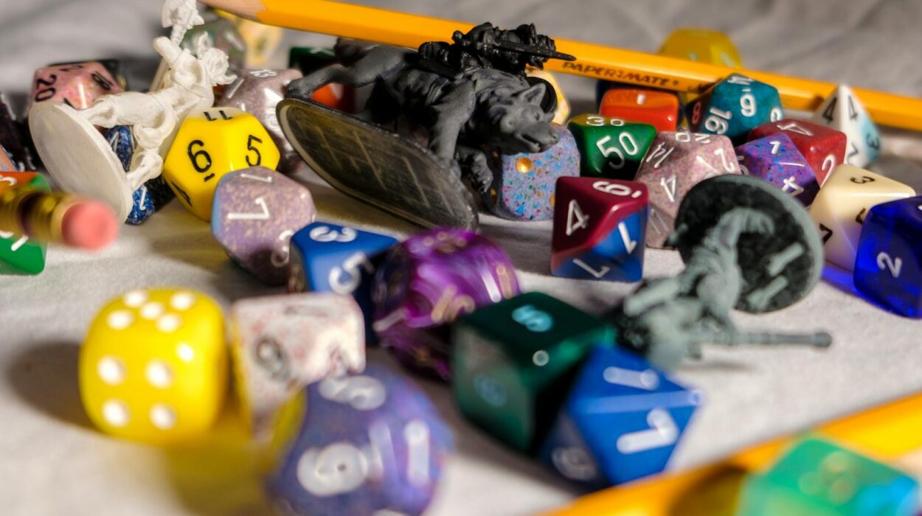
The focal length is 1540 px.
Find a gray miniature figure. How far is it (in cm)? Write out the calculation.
Pixel: (725, 273)
Endpoints: (636, 350), (800, 205)
Span in the image = √((800 - 636)² + (350 - 205)²) = 219 px
True span ≈ 2.9 cm
Depth = focal length · true span / span in the image = 1540 · 2.9 / 219 = 20.4 cm
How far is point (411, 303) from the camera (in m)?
0.20
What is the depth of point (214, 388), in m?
0.19
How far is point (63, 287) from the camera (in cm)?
22.1
